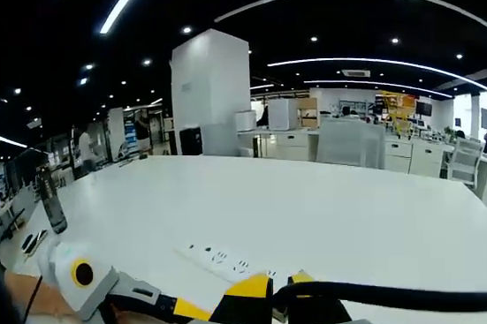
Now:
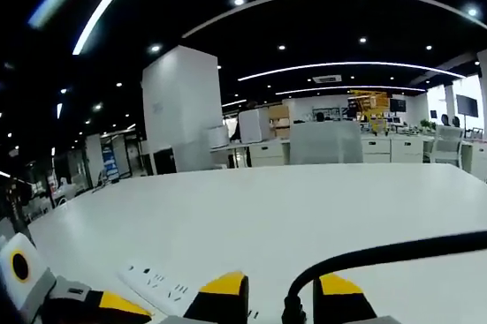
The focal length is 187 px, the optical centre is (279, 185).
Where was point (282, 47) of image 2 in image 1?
[314, 38]
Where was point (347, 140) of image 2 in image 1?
[371, 141]
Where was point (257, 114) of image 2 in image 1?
[287, 105]
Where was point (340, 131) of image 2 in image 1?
[365, 132]
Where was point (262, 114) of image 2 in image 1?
[291, 105]
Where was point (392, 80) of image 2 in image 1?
[421, 82]
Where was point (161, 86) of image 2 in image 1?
[190, 66]
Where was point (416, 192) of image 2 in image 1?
[424, 205]
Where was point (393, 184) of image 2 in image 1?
[406, 196]
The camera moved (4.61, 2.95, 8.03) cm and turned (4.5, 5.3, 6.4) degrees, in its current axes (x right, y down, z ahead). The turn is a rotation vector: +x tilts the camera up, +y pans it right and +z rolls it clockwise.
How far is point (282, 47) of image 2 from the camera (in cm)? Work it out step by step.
Match in image 1: (314, 38)
Lens distortion: too large to triangulate
Depth ≈ 307.9 cm
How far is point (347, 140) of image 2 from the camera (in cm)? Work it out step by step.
Match in image 1: (371, 141)
Lens distortion: too large to triangulate
Depth ≈ 103.3 cm
